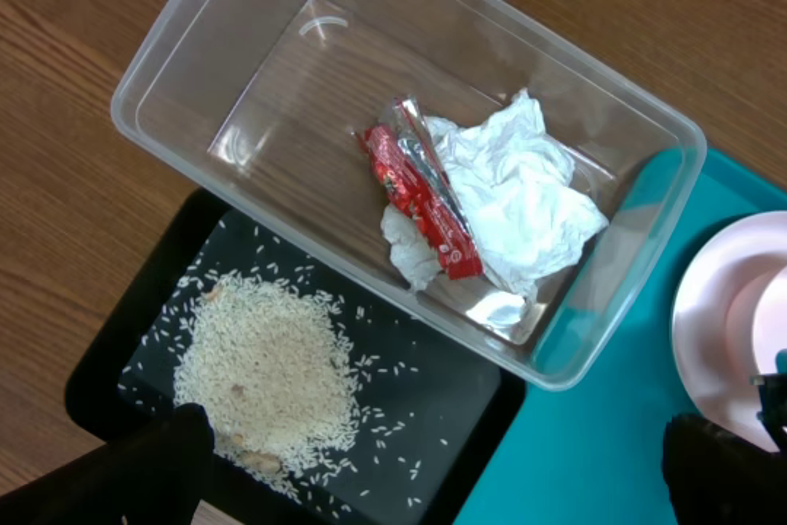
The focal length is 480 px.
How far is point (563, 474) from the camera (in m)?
0.363
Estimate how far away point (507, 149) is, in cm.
34.3
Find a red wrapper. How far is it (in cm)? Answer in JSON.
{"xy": [395, 140], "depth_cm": 32.3}
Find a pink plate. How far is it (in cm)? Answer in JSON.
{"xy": [777, 238], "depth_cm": 37.4}
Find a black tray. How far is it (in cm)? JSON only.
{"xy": [462, 395], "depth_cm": 36.2}
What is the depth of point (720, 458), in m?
0.077
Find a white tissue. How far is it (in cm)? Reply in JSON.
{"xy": [534, 219], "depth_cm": 34.8}
